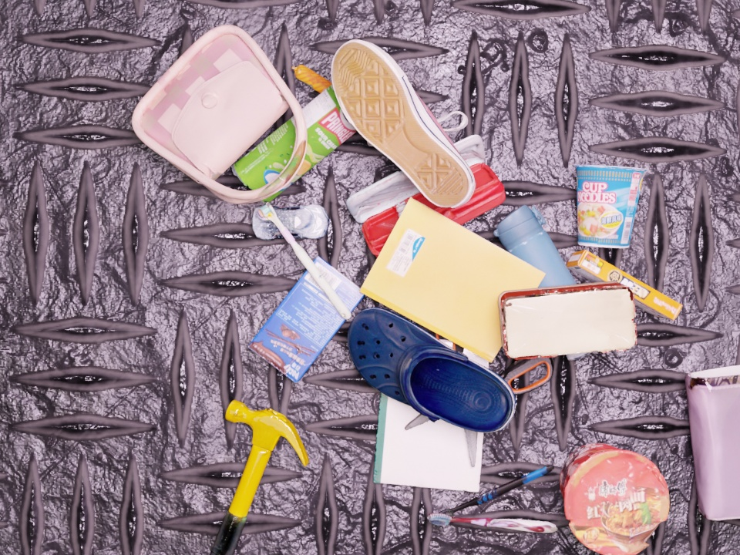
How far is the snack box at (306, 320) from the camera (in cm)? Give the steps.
Edge pixels: (341, 274), (271, 365)
True span across the view: about 15.9 cm
Apparent span = sqrt((341 - 271)^2 + (365 - 274)^2) = 115 px
Focal length: about 710 px
Depth = focal length * true span / apparent span = 710 * 15.9 / 115 = 98.2 cm
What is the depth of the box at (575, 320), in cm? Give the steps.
Edge pixels: (500, 327), (635, 313)
True span across the view: about 17.4 cm
Apparent span = sqrt((635 - 500)^2 + (327 - 313)^2) = 136 px
Depth = focal length * true span / apparent span = 710 * 17.4 / 136 = 90.8 cm
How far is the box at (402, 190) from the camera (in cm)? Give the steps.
Edge pixels: (362, 233), (491, 168)
True span across the view: about 19.4 cm
Apparent span = sqrt((491 - 362)^2 + (233 - 168)^2) = 144 px
Depth = focal length * true span / apparent span = 710 * 19.4 / 144 = 95.7 cm
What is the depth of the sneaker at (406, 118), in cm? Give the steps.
Edge pixels: (341, 45), (453, 208)
True span across the view: about 24.7 cm
Apparent span = sqrt((453 - 341)^2 + (208 - 45)^2) = 198 px
Depth = focal length * true span / apparent span = 710 * 24.7 / 198 = 88.6 cm
